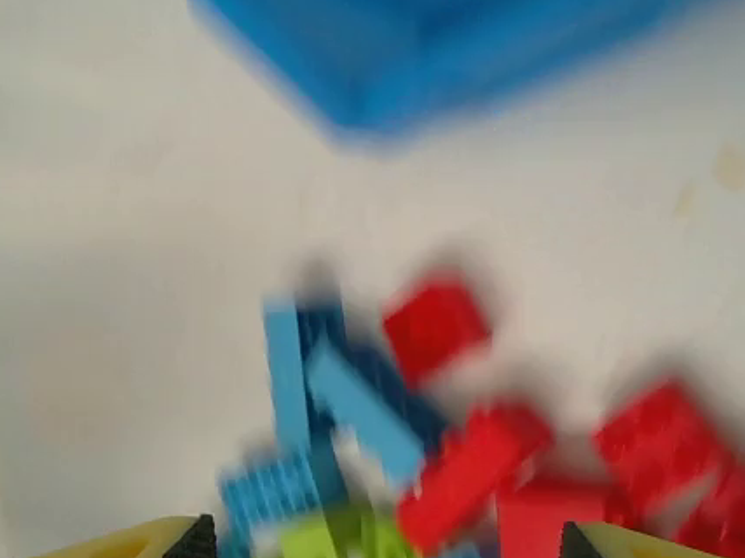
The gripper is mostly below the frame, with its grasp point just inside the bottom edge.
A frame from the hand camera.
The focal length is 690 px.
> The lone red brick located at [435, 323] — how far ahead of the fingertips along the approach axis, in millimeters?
164 millimeters from the fingertips.
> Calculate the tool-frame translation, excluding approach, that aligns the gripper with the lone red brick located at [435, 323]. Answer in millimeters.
Move the gripper 19 millimeters to the right and 53 millimeters down.
